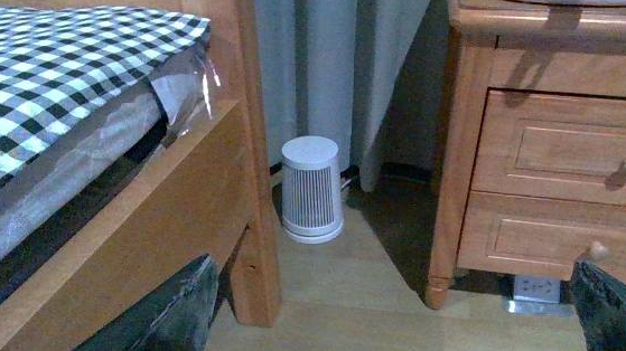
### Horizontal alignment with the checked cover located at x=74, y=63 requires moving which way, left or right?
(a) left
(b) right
a

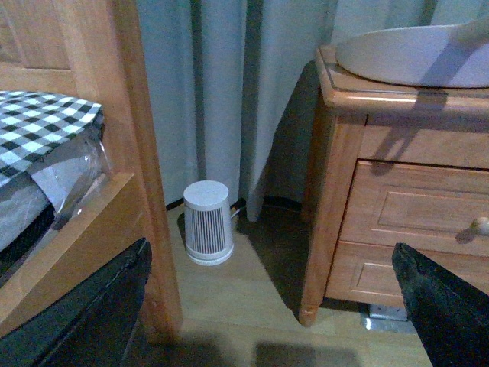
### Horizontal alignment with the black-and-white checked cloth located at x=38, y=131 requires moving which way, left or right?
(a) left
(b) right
a

